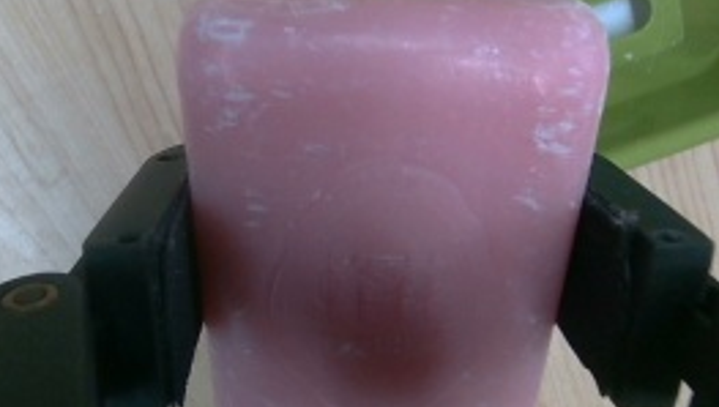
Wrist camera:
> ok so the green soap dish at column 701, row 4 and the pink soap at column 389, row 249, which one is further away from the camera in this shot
The green soap dish.
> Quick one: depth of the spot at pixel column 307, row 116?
0.07 meters.
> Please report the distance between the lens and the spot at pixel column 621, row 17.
0.15 meters.
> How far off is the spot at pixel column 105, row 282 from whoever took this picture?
0.07 meters.
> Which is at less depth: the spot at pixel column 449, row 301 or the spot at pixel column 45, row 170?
The spot at pixel column 449, row 301.
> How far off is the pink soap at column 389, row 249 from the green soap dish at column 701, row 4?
0.12 meters.
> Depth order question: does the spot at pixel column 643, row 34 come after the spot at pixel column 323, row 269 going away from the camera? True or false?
True.
